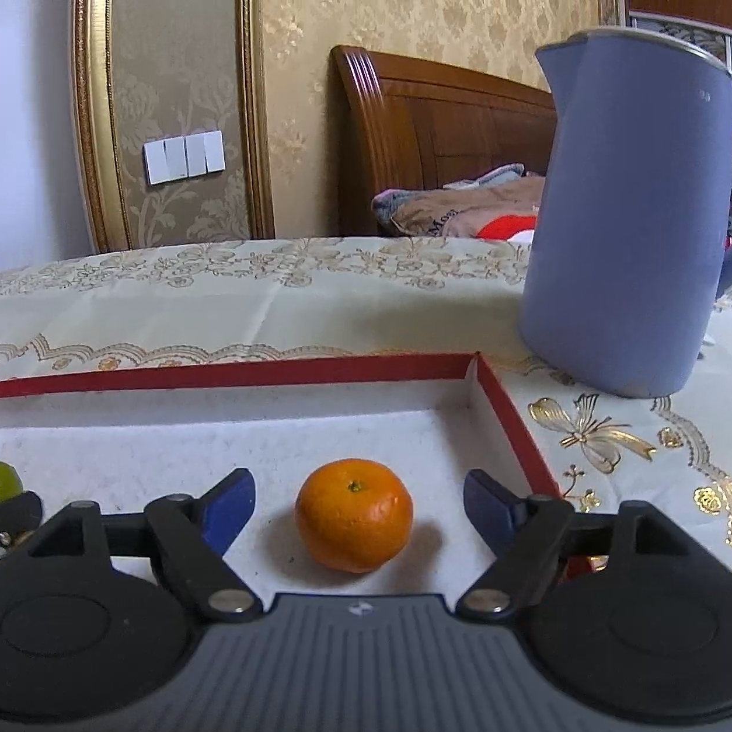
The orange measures 42mm across.
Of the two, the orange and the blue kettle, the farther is the blue kettle.
